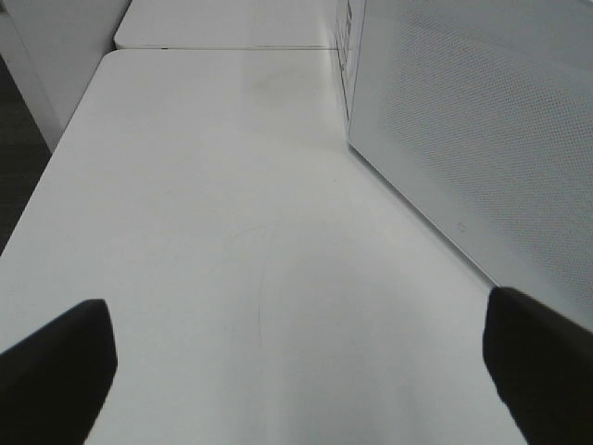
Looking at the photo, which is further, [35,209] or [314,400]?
[35,209]

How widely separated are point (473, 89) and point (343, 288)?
0.201 meters

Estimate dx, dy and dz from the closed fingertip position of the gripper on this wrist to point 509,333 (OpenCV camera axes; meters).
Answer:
(0.050, -0.001, -0.013)

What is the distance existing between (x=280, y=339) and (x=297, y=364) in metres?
0.026

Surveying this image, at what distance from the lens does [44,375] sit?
0.296 feet

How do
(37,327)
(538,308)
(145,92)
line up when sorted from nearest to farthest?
(538,308)
(37,327)
(145,92)

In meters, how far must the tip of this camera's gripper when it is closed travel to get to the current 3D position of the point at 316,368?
0.271

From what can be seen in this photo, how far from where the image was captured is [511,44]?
11.99 inches

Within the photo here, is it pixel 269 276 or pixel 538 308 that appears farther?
pixel 269 276

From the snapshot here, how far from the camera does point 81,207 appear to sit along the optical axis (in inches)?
19.12

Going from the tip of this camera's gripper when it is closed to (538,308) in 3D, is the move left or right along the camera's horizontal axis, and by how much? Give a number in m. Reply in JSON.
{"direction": "right", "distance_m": 0.055}

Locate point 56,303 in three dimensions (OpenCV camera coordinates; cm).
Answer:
(-21.1, 9.0, 40.9)

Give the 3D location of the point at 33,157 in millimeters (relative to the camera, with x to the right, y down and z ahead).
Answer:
(-932, -161, 1649)

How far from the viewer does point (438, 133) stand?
39.8 centimetres

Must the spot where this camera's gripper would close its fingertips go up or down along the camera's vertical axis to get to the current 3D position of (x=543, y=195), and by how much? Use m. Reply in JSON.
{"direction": "up", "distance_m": 0.037}

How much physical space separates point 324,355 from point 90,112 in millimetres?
434

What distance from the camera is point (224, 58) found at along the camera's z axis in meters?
0.682

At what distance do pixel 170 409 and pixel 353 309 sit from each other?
0.169 m

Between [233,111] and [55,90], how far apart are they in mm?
211

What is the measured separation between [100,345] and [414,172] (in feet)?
1.260

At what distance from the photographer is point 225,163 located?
532 millimetres

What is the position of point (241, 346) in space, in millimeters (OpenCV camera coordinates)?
(-45, 120, 383)

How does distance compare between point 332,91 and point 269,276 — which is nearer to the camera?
point 269,276

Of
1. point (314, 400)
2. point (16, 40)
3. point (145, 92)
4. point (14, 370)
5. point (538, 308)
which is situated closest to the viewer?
point (14, 370)

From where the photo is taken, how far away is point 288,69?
0.666m

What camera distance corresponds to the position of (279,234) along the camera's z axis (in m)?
0.463

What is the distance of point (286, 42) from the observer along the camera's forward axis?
0.715m
